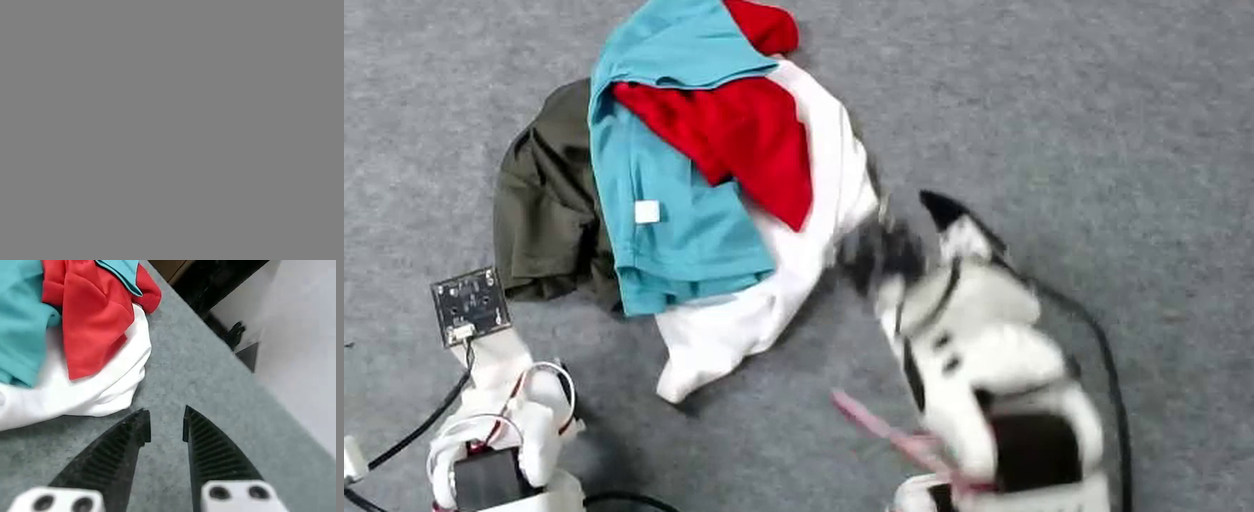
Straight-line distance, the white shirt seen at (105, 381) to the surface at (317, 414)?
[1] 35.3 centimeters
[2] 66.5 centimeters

[2] 66.5 centimeters

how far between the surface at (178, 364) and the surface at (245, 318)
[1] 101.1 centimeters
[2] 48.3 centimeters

[1] 101.1 centimeters

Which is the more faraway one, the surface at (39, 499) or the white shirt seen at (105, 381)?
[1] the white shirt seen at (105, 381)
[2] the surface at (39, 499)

[1] the white shirt seen at (105, 381)

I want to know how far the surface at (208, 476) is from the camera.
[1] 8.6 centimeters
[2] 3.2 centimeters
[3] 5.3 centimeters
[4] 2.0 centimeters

[1] 8.6 centimeters

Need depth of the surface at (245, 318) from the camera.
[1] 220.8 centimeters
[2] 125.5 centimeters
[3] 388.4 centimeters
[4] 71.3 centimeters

[2] 125.5 centimeters

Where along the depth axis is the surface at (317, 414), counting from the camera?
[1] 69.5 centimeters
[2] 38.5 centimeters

[1] 69.5 centimeters

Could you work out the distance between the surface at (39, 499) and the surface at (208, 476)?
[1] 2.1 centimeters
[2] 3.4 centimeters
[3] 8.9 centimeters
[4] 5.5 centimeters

[4] 5.5 centimeters

